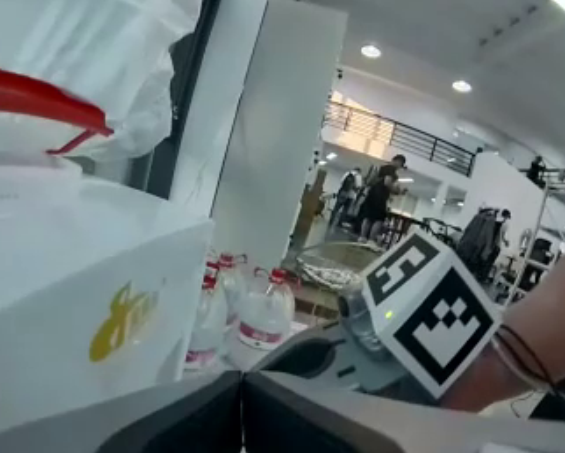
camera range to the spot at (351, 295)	19.4 cm
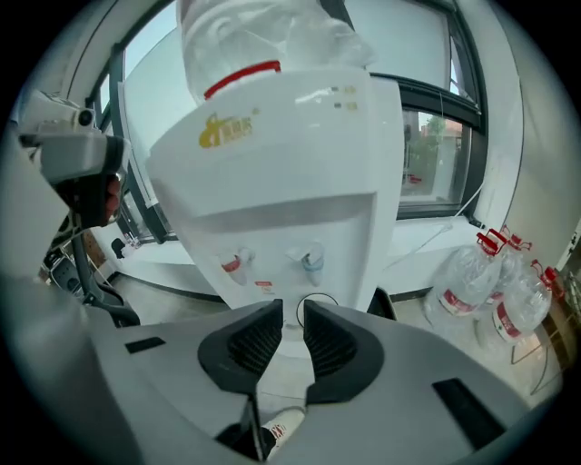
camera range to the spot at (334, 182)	12.2 cm
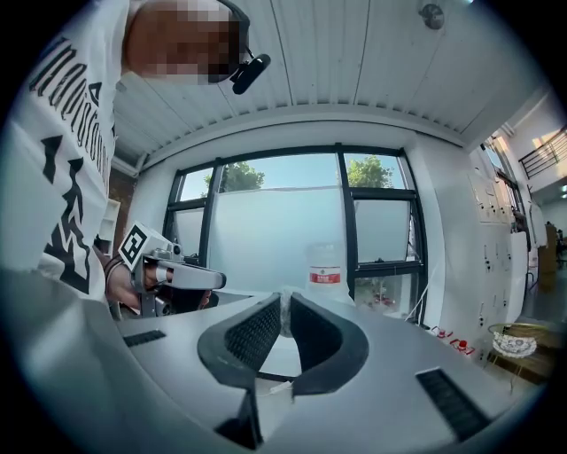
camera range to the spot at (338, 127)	129.0 cm
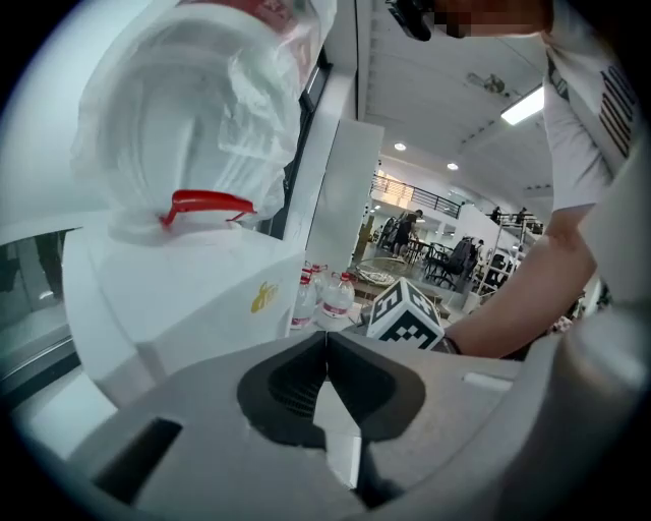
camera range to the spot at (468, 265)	251.9 cm
